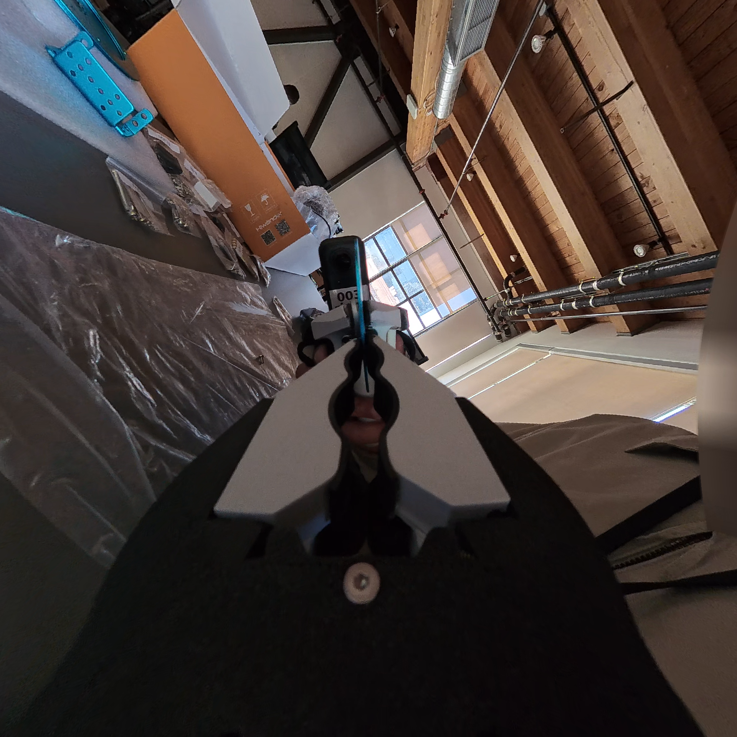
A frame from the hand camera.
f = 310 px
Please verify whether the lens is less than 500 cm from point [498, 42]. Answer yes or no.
Yes.
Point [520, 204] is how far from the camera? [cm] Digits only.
446.9
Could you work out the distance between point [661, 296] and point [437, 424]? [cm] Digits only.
351.6
